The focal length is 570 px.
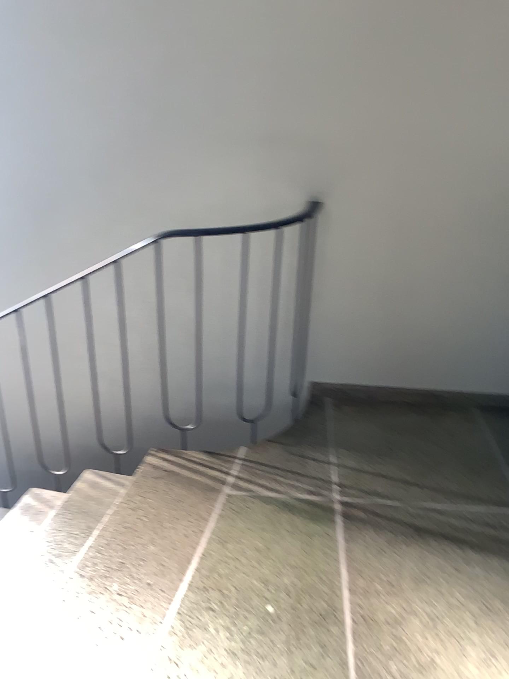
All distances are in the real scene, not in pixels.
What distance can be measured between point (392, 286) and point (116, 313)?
125 centimetres

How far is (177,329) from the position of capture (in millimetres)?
2609

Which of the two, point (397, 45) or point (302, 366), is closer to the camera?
point (397, 45)

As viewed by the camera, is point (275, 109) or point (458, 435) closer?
point (275, 109)

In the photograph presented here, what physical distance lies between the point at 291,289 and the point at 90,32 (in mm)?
1262

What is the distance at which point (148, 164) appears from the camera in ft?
7.52

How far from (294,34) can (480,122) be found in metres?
0.76

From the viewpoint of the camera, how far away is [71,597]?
1.68 m

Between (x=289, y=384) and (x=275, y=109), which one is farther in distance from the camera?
(x=289, y=384)

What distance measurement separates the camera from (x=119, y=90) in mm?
2174

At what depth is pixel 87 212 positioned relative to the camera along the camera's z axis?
94.5 inches

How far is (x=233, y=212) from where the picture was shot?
2.36m

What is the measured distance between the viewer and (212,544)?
1.86m

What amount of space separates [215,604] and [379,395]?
1.33 metres

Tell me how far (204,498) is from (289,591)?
1.61 ft

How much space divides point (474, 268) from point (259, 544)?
1416mm

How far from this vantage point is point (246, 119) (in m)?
2.18

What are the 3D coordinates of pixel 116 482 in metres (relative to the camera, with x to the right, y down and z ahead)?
(-0.58, 0.60, 2.34)

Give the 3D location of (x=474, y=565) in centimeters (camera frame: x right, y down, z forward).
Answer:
(70, 73, 181)

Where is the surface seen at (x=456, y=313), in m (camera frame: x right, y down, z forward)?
(0.87, -0.11, 2.46)

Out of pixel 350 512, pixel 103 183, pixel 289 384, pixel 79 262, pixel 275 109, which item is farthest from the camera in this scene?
pixel 289 384

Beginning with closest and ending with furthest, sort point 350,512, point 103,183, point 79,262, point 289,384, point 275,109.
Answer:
point 350,512
point 275,109
point 103,183
point 79,262
point 289,384

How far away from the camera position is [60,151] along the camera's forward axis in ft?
7.54
